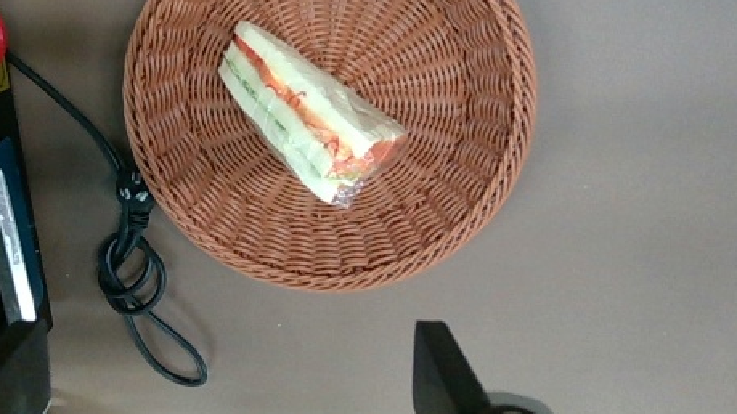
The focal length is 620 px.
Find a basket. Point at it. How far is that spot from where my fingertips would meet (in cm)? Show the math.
Where the fingertips would meet: pixel (236, 331), depth ≈ 16.3 cm
Basket: pixel (447, 36), depth ≈ 47.0 cm
Ahead = object depth − fingertip depth = 47.0 − 16.3 = 30.7 cm
Right of the fingertips ≈ 13.6 cm
Down from the fingertips ≈ -12.5 cm
Total distance = √(ahead² + right² + down²) = √(30.7² + 13.6² + (-12.5)²) = 35.8 cm
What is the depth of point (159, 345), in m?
0.588
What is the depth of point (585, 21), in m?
0.463
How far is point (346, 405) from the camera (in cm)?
58.8
